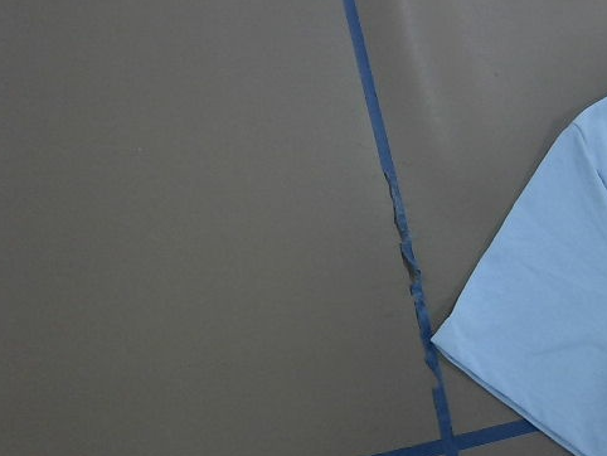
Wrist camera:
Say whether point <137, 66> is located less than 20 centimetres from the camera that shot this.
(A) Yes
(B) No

(B) No

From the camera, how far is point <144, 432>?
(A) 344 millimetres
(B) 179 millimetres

(A) 344 millimetres

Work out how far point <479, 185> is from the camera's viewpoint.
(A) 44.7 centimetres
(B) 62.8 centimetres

(A) 44.7 centimetres

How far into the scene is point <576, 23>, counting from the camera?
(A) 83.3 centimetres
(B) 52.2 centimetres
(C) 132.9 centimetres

(B) 52.2 centimetres

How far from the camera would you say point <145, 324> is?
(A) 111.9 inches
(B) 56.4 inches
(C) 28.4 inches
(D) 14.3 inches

(D) 14.3 inches

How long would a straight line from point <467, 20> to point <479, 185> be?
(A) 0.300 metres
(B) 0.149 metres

(B) 0.149 metres

